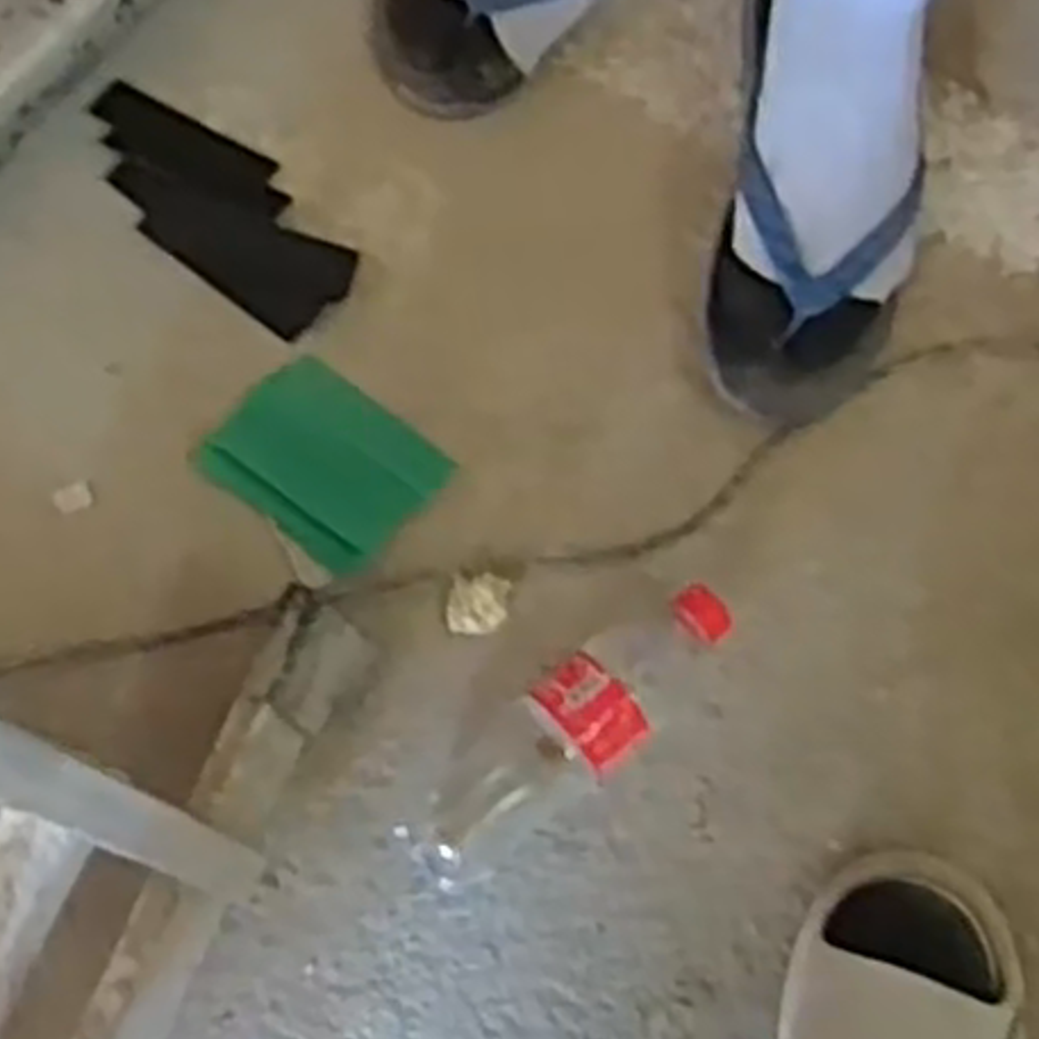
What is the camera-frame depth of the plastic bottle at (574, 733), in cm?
78.2
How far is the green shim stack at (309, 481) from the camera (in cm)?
80.8
